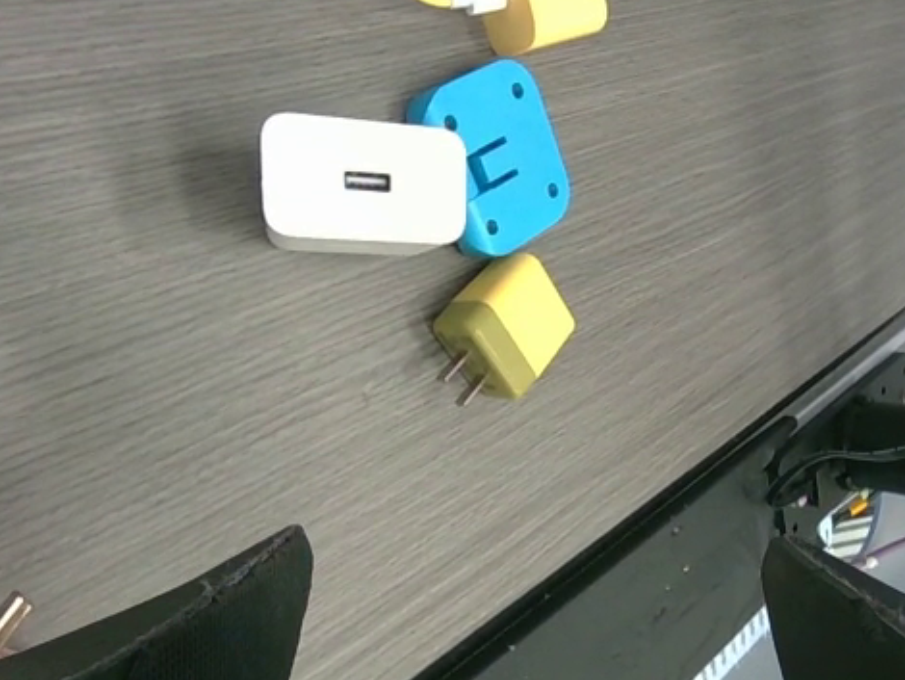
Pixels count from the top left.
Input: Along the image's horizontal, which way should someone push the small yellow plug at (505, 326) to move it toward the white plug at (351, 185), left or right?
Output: Left
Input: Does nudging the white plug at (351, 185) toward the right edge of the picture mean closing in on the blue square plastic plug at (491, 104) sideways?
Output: Yes
